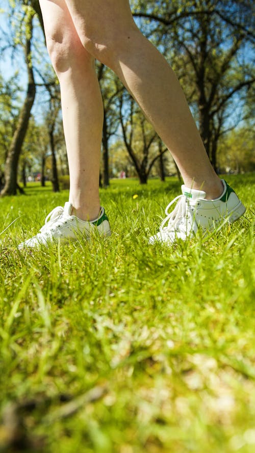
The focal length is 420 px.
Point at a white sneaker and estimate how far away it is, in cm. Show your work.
Pixel: (198, 214)
Opposite edges: (149, 239), (238, 198)
Size in the image = sqrt((238 - 149)^2 + (239 - 198)^2) = 98 px
Physical size ≈ 25.5 cm
Depth = focal length * physical size / size in the image = 420 * 25.5 / 98 = 109.3 cm
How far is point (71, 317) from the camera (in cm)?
73.6
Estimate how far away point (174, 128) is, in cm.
101.4
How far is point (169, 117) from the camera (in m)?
1.009
